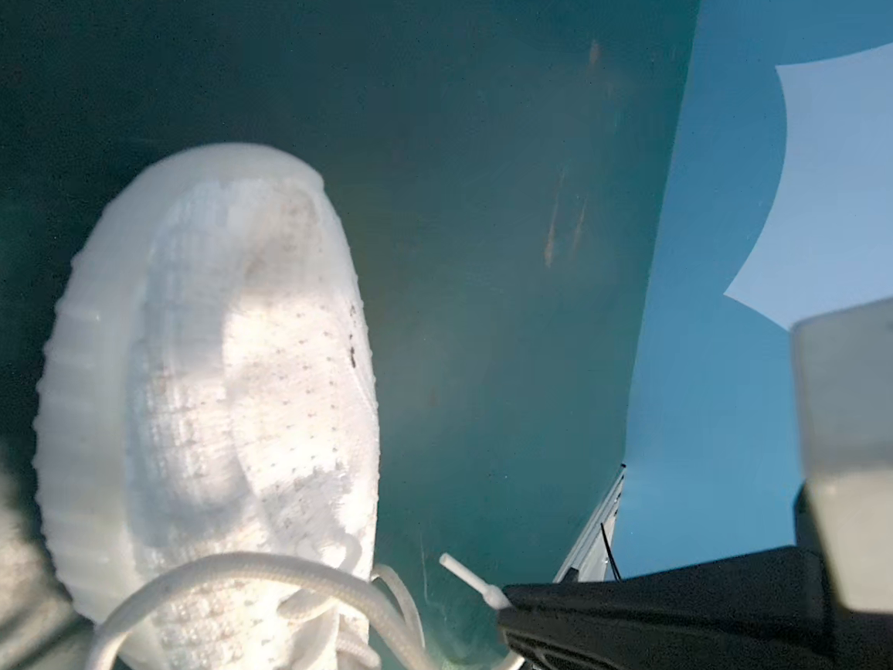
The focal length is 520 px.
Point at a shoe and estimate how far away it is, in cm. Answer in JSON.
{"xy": [206, 426], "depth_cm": 10.3}
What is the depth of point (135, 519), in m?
0.103
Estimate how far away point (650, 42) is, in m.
0.393
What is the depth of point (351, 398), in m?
0.141
